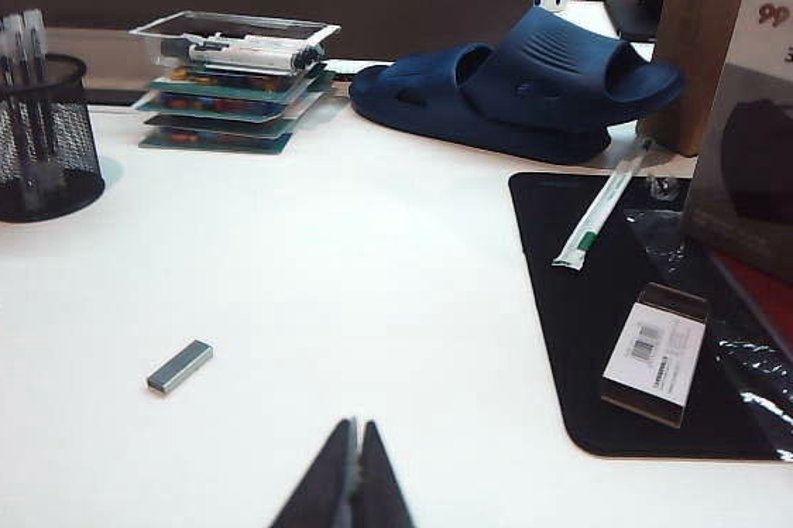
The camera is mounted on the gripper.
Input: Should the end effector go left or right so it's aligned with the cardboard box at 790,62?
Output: right
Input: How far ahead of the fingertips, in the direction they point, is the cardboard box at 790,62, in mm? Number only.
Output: 291
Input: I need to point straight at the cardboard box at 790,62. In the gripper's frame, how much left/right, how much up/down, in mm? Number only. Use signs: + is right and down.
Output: [215, 49]
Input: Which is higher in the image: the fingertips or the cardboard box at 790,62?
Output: the cardboard box at 790,62
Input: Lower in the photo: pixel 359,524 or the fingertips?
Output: pixel 359,524
